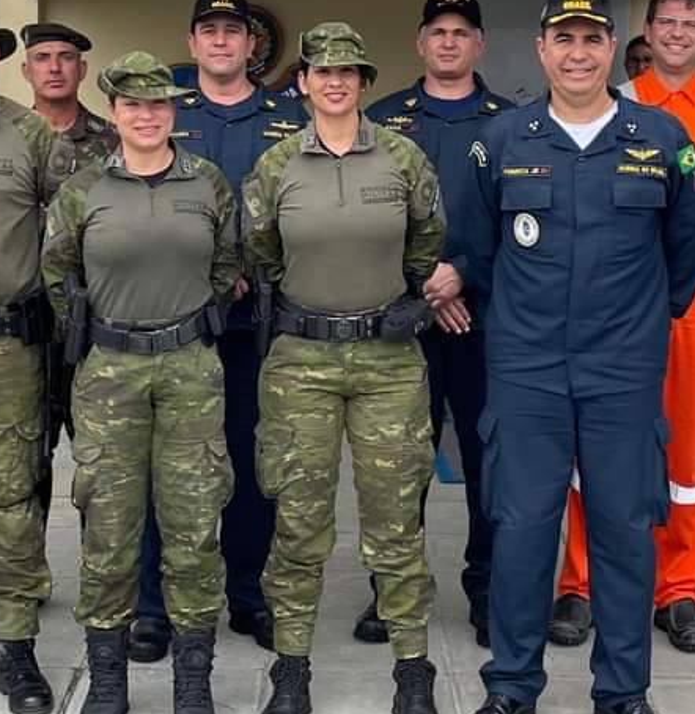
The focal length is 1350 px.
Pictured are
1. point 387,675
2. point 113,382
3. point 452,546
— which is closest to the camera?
point 113,382

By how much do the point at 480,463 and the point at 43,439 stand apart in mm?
1265

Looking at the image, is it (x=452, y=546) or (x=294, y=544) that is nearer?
(x=294, y=544)

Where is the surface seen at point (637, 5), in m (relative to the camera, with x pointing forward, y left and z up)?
(7.40, -1.63, 1.97)

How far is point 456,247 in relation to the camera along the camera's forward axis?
3.92m

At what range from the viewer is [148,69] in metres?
3.52

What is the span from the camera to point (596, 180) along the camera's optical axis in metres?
3.60

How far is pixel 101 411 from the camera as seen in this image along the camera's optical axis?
11.9ft

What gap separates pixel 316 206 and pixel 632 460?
42.9 inches

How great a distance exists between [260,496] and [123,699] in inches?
32.5

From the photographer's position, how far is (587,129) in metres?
3.66

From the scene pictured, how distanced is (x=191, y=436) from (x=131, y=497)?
0.76 ft

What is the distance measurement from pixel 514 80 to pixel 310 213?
4.02 meters

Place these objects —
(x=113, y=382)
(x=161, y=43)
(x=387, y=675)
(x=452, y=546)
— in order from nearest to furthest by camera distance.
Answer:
1. (x=113, y=382)
2. (x=387, y=675)
3. (x=452, y=546)
4. (x=161, y=43)

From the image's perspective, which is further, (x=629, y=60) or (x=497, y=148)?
(x=629, y=60)

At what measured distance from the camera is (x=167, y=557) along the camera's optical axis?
3.82 m

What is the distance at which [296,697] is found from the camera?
3.88m

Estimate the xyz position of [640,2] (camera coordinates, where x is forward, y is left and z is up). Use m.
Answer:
(7.40, -1.65, 1.99)

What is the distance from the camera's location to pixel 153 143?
3.55 m

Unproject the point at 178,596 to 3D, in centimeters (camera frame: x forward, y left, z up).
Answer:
(383, 47, -65)

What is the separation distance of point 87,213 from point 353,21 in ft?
14.1

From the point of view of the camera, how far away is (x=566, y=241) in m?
3.63

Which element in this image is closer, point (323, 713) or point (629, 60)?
point (323, 713)
